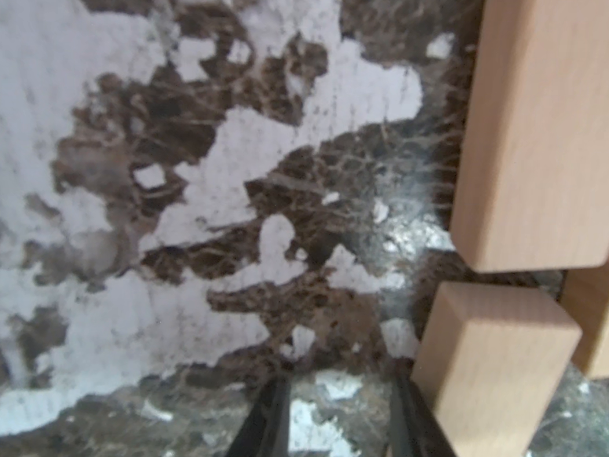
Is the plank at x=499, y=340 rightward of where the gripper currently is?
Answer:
yep
